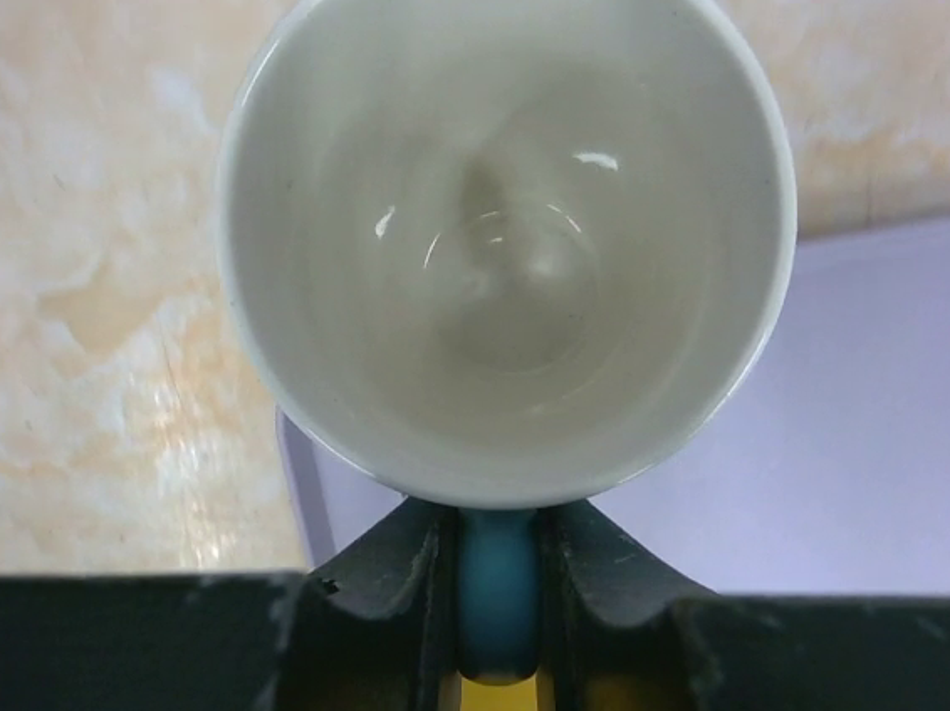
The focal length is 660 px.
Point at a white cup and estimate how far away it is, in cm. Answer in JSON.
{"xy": [506, 207], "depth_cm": 15.6}
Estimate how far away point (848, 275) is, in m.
0.23
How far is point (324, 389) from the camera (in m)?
0.10
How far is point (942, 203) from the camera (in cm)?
23.5
